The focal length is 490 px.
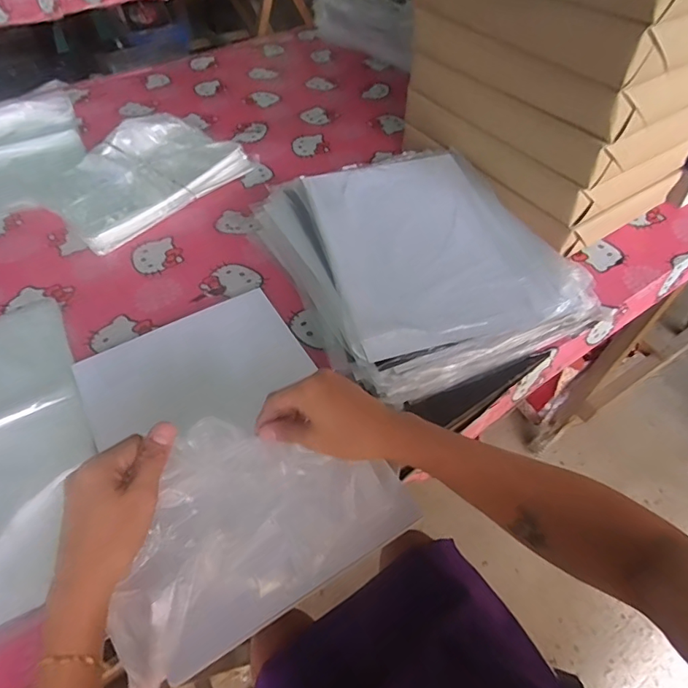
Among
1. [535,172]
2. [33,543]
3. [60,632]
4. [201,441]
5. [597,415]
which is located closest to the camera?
[60,632]

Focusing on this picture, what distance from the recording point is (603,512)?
377 mm

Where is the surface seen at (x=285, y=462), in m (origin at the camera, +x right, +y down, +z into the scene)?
(-0.052, 0.106, 0.440)

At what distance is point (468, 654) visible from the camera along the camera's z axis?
546 mm

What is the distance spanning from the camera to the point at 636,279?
70.4cm

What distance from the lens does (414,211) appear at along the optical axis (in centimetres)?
72.2

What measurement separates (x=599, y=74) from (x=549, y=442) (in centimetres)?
112.5

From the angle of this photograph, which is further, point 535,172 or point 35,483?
point 535,172

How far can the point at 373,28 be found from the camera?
3.889 ft

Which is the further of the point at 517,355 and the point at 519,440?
the point at 519,440

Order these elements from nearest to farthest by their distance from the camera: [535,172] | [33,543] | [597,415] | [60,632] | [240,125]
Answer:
1. [60,632]
2. [33,543]
3. [535,172]
4. [240,125]
5. [597,415]

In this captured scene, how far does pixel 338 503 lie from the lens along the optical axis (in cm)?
44.4

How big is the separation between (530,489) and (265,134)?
893mm

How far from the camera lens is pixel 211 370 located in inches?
24.30

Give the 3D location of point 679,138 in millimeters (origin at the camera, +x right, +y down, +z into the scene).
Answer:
(512, -314, 722)

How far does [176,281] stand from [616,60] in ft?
2.061

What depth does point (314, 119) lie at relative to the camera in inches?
41.38

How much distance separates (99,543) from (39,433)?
290mm

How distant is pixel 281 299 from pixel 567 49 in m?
0.478

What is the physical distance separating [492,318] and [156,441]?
387 millimetres

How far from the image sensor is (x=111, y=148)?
898 millimetres

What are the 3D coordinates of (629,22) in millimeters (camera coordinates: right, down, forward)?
(302, -339, 499)

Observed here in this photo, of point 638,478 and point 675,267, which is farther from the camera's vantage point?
point 638,478
